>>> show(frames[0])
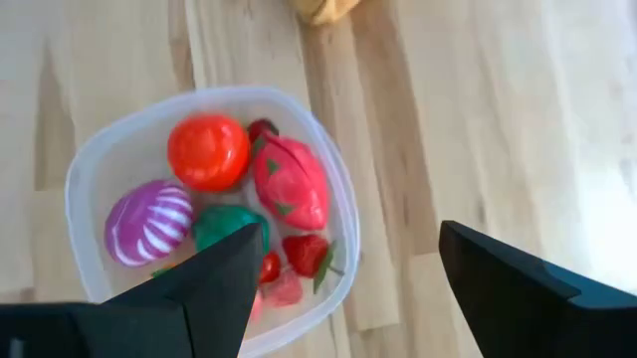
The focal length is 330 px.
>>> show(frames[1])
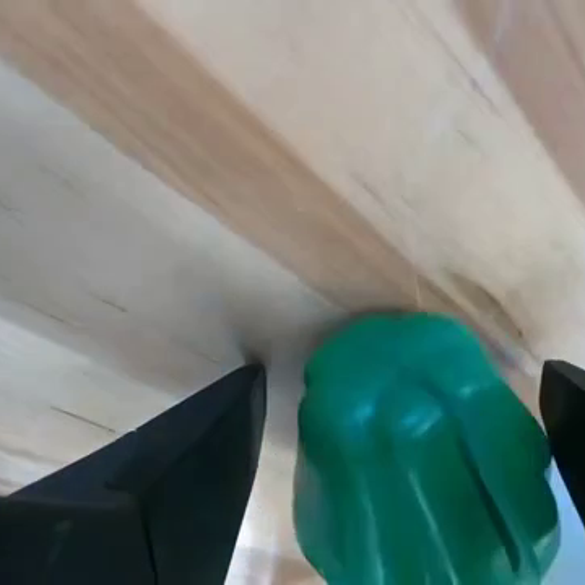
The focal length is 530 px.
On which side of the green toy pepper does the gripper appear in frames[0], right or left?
Right.

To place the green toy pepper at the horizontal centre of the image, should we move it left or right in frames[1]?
Left.

